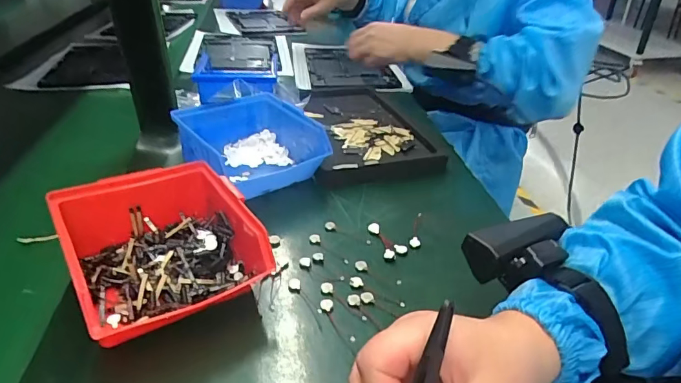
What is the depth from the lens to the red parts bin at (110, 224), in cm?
33.5
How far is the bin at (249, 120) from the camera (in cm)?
48.7
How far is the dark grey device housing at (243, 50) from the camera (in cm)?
89.7
